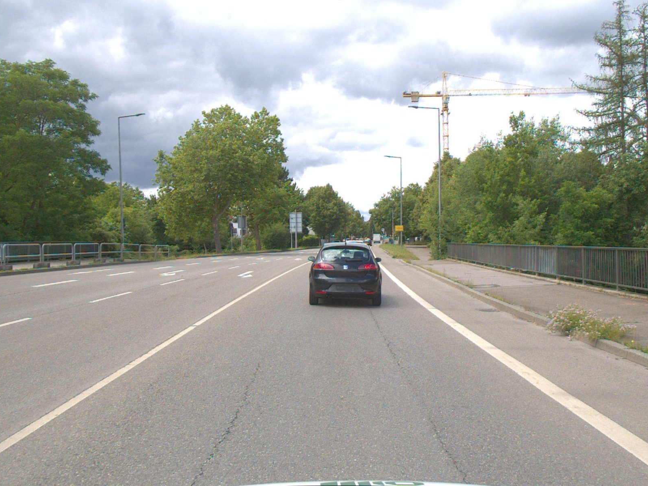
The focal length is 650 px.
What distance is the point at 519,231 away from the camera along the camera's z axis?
33.5 meters

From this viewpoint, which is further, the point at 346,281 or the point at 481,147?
the point at 481,147

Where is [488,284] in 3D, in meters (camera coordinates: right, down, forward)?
(4.98, 1.21, 19.77)

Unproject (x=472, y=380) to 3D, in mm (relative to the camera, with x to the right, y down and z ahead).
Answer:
(1629, 1440, 7138)

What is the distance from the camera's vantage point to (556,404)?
20.1 ft

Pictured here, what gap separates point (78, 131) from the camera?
40878mm

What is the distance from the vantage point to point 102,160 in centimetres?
4262

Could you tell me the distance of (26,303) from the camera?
1505 cm

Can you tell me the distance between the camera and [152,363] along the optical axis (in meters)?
8.06

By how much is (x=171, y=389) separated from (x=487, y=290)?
41.1 feet

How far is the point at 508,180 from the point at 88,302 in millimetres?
27583

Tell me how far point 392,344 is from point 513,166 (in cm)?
2968

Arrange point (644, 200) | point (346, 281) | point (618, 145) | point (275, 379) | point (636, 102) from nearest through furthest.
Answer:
point (275, 379) < point (346, 281) < point (644, 200) < point (618, 145) < point (636, 102)

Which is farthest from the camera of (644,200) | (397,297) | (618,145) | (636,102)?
(636,102)

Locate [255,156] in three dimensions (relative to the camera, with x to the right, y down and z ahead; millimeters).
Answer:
(-6667, -8004, 63807)

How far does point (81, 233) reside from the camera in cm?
4355

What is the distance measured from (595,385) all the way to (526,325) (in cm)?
508

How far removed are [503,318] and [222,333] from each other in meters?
5.81

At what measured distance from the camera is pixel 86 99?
134 ft

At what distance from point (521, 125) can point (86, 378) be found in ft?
115

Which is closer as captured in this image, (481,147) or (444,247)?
(481,147)

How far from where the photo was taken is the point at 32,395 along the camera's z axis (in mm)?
6429
